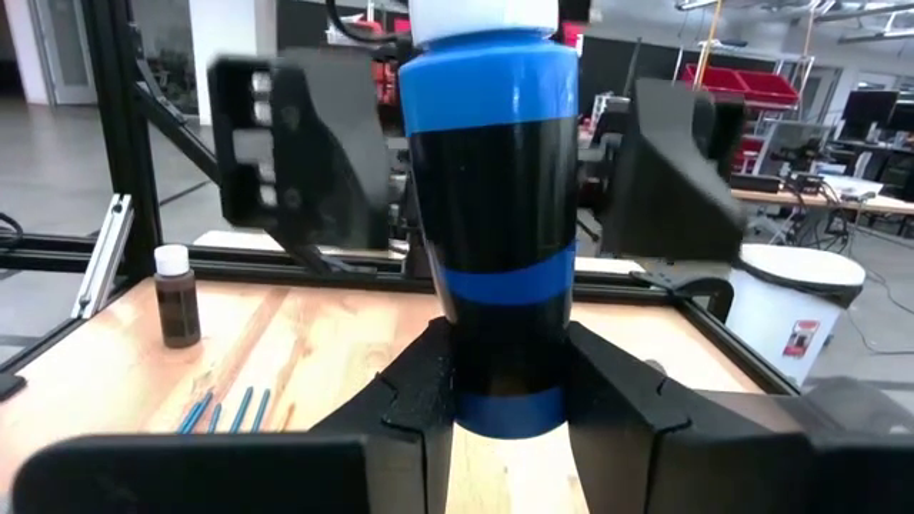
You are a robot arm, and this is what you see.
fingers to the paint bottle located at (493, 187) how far 4.1 cm
